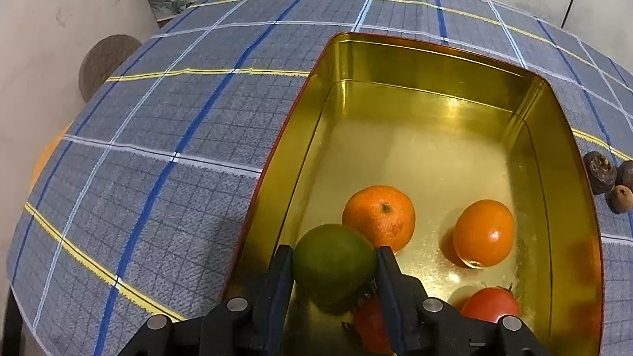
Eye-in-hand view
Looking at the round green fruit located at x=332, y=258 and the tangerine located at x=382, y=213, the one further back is the tangerine.
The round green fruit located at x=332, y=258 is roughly 3 cm across.
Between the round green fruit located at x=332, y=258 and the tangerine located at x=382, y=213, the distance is 4 cm.
